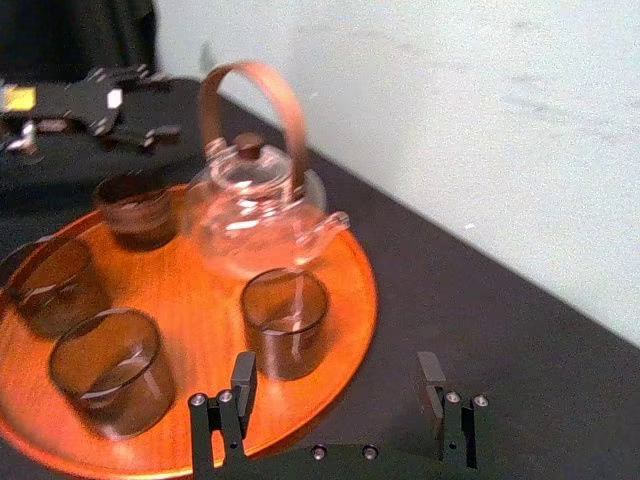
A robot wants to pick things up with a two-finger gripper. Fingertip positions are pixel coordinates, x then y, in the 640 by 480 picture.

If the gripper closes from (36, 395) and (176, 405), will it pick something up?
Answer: Yes

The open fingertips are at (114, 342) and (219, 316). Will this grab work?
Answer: No

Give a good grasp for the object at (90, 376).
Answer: [[43, 408], [180, 340]]

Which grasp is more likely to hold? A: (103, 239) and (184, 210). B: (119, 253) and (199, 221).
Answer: A

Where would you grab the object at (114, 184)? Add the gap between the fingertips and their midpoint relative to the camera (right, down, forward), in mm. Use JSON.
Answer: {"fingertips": [[91, 223], [181, 205]], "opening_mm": 90, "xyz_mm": [-194, -34, 413]}

